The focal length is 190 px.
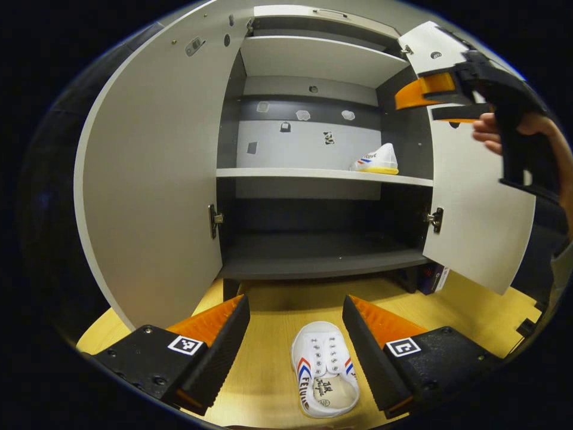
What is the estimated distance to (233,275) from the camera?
0.994 feet

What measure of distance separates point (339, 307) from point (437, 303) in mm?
256

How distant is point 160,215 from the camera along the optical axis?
0.151 metres

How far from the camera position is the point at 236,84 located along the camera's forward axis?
0.377 m

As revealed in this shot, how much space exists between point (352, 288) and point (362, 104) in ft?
2.188

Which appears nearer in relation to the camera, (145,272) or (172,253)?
(145,272)

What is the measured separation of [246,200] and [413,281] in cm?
51.5

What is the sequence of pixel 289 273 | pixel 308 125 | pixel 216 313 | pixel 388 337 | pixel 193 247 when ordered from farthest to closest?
pixel 308 125 → pixel 289 273 → pixel 193 247 → pixel 216 313 → pixel 388 337

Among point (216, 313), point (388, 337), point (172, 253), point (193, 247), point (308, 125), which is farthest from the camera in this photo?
point (308, 125)

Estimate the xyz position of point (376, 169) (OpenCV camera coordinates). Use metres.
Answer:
(0.178, -0.104, 0.340)

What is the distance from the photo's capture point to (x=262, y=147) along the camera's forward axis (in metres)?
0.555

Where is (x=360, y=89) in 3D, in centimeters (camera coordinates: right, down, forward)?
(26.0, -52.2, 50.9)

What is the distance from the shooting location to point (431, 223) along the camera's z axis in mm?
326

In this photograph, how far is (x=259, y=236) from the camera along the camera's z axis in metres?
0.501

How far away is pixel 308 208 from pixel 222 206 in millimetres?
271

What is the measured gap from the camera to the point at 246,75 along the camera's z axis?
0.467m

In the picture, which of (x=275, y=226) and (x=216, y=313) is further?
(x=275, y=226)

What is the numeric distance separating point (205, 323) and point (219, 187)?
0.927 ft

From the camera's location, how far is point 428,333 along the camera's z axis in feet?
0.192

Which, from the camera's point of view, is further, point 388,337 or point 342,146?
point 342,146

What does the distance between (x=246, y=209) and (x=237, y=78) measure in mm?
429

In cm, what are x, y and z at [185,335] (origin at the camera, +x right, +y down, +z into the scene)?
(-5.9, 7.7, 7.6)

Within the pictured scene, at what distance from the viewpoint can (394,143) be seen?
479mm
